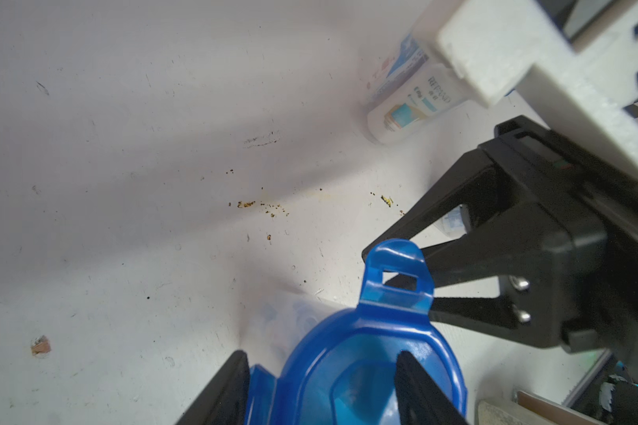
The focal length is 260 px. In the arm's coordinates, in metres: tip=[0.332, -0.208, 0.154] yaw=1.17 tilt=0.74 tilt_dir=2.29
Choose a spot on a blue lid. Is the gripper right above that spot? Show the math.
Blue lid: pixel (332, 387)
Where the gripper would land: (310, 358)
Gap right in the picture ~ 0.007 m
Gap up in the picture ~ -0.008 m
Picture right, in the arm's axes = (cos(yaw), sin(yaw)) = (cos(1.17), sin(1.17)) = (0.390, 0.921)
Picture up, in the arm's axes = (-sin(yaw), cos(yaw)) = (-0.921, 0.390)
Move = gap right * picture right + gap up * picture up = 0.007 * (0.390, 0.921) + (-0.008) * (-0.921, 0.390) = (0.010, 0.003) m
New position = tip + move = (0.332, -0.208) + (0.010, 0.003) = (0.342, -0.205) m
Distance to move = sqrt(0.010**2 + 0.003**2) = 0.010 m
Lined up (within 0.02 m)? 0.010 < 0.02, so yes
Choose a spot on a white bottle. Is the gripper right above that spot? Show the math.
White bottle: pixel (429, 94)
Where the gripper would land: (310, 358)
Gap right in the picture ~ 0.117 m
Gap up in the picture ~ 0.153 m
Picture right, in the arm's axes = (cos(yaw), sin(yaw)) = (cos(1.17), sin(1.17)) = (0.390, 0.921)
Picture up, in the arm's axes = (-sin(yaw), cos(yaw)) = (-0.921, 0.390)
Move = gap right * picture right + gap up * picture up = 0.117 * (0.390, 0.921) + 0.153 * (-0.921, 0.390) = (-0.095, 0.167) m
New position = tip + move = (0.332, -0.208) + (-0.095, 0.167) = (0.237, -0.041) m
Distance to move = sqrt((-0.095)**2 + 0.167**2) = 0.192 m
Lined up (within 0.02 m)? 0.192 >= 0.02, so no
